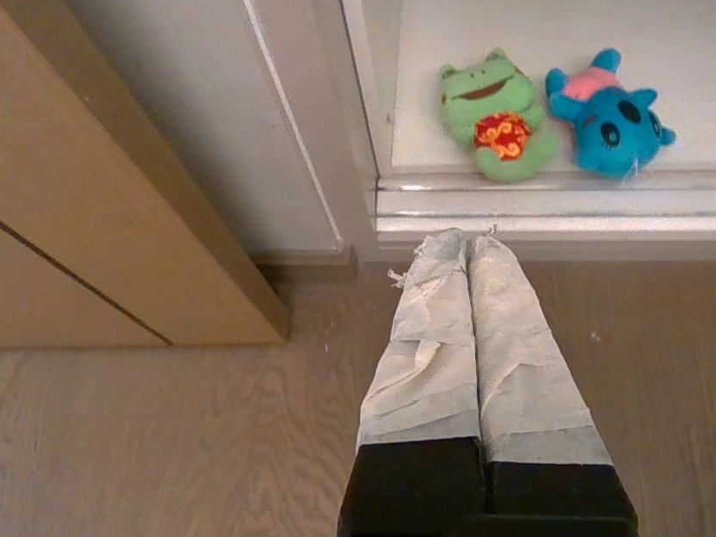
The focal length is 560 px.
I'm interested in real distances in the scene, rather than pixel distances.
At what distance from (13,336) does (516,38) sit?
0.814m

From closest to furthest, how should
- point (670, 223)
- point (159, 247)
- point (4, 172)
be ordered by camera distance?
point (4, 172), point (159, 247), point (670, 223)

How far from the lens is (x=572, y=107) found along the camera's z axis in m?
0.698

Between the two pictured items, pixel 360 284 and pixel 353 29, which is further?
pixel 360 284

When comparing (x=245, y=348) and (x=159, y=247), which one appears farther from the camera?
(x=245, y=348)

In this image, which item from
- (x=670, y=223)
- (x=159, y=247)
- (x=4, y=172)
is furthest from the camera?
(x=670, y=223)

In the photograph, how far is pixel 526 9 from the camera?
0.870 metres

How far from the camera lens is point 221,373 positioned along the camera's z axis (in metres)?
0.774

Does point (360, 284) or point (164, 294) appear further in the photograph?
point (360, 284)

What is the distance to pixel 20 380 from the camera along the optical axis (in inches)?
31.85

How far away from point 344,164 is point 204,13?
0.718ft

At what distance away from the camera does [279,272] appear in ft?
2.602

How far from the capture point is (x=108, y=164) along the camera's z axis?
1.278 ft

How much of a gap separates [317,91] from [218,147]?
121 mm

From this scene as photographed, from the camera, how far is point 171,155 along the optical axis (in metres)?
0.443

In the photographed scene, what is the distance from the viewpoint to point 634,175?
730mm

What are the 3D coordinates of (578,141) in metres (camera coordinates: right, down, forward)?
(0.280, -0.161, 0.689)

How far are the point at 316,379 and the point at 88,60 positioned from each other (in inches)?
19.67

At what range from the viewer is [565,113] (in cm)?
70.3

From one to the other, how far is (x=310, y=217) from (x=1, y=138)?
35.1 cm

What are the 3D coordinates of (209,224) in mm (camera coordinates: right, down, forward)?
(-130, -39, 511)

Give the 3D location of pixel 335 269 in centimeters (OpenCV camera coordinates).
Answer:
(-2.9, 0.2, 77.4)

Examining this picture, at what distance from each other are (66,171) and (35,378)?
52.2cm
